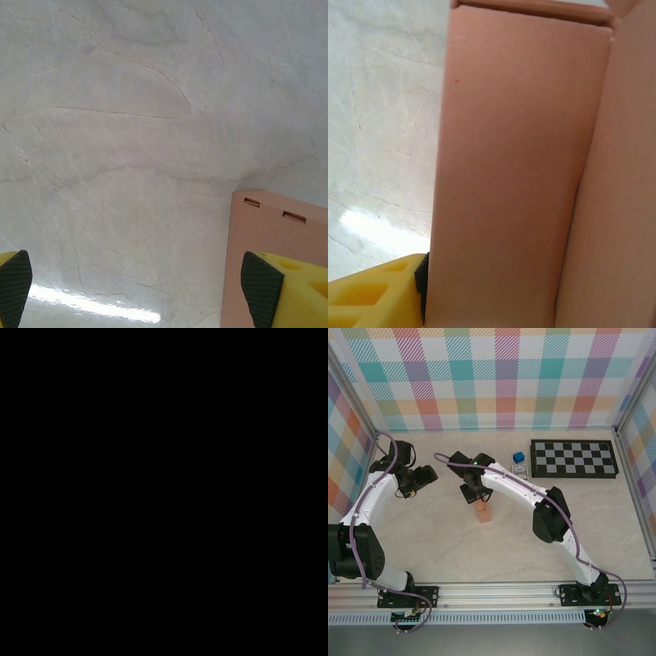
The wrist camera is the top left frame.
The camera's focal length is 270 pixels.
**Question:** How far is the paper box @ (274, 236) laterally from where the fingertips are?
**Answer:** 0.113 m to the right, approximately.

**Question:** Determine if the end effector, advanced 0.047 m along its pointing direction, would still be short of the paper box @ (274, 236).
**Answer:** Yes

